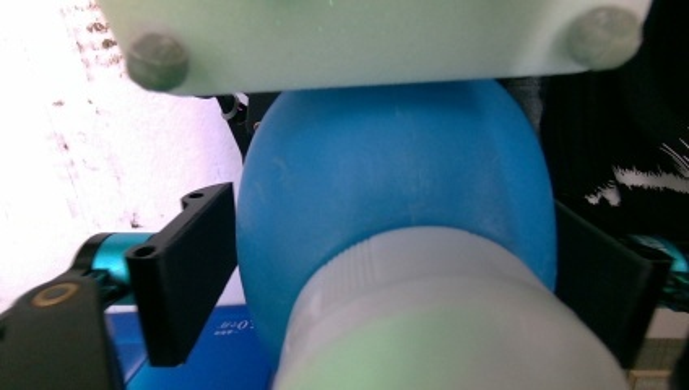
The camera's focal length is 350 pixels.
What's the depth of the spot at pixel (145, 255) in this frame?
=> about 7.7 cm
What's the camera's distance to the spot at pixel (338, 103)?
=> about 7.5 cm
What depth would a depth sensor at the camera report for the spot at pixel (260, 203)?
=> about 7.9 cm
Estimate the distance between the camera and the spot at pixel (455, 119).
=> about 7.4 cm
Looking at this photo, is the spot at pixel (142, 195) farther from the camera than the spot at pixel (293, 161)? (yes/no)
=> yes
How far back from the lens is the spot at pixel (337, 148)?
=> about 7.3 cm
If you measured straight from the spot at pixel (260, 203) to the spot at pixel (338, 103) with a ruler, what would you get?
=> about 2.8 cm
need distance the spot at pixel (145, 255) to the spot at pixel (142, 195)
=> about 23.1 cm
